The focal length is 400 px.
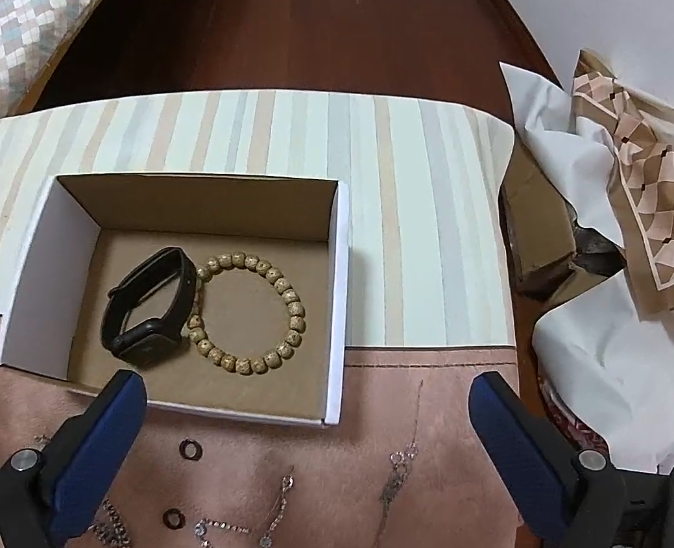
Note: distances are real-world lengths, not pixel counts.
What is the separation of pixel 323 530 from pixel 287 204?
7.58 inches

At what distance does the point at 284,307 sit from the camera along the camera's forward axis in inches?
9.71

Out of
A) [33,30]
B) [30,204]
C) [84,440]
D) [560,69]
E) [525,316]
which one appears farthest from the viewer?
[560,69]

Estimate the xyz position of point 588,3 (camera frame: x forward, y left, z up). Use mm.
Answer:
(674, -642, 654)

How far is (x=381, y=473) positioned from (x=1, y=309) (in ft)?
0.983

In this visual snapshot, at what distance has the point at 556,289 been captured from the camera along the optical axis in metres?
0.654

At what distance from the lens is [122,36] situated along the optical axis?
980mm

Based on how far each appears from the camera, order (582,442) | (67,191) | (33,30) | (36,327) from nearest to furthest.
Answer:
(36,327)
(67,191)
(33,30)
(582,442)

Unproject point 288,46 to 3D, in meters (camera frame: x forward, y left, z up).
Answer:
(0.971, 0.125, 0.626)

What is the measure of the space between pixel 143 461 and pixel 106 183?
0.561ft

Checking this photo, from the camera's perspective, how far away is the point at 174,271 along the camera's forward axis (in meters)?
0.242

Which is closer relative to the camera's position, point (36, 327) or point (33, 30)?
point (36, 327)

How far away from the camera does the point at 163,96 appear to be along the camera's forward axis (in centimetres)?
30.9

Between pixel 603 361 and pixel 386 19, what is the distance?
109.7 cm

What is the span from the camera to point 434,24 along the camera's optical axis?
106.6cm

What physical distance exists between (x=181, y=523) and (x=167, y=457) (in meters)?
0.043

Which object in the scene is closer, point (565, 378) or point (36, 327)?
point (36, 327)

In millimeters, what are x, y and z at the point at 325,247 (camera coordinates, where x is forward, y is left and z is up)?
(263, 8, 17)

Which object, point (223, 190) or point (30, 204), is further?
point (30, 204)

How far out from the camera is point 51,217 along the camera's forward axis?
0.637ft

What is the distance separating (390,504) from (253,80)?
0.972m

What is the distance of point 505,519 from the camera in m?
0.206

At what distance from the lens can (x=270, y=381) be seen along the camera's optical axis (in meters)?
0.230
